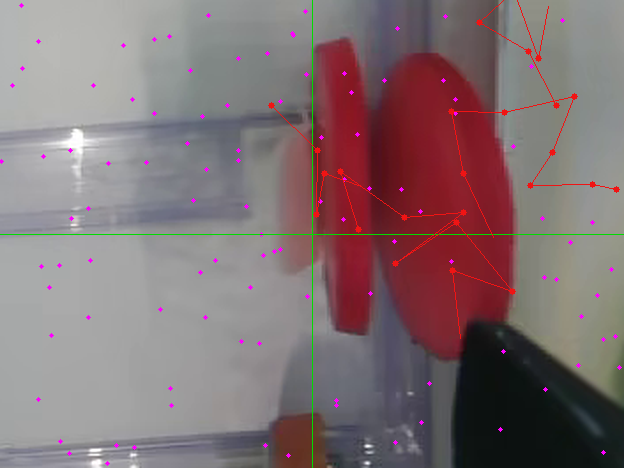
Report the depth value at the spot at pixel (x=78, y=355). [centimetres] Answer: 29.5
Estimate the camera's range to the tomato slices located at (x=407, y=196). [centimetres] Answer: 22.2
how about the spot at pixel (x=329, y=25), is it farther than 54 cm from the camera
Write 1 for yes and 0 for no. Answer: 0
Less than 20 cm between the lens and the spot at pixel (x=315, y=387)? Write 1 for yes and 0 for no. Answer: 0
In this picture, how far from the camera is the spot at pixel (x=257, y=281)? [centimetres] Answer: 29.2
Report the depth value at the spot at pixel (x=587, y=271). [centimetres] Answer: 30.0
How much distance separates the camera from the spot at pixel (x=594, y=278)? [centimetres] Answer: 30.1
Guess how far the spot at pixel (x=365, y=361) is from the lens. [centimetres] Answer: 30.4
